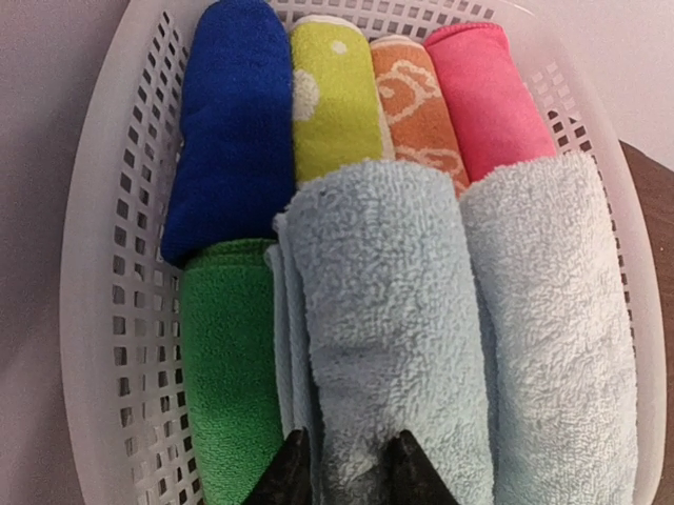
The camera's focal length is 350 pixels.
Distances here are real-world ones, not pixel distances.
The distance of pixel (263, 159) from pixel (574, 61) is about 206 mm.
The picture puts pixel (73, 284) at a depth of 84 mm.
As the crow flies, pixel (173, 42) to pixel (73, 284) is 129 mm.
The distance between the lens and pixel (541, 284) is 104 mm.
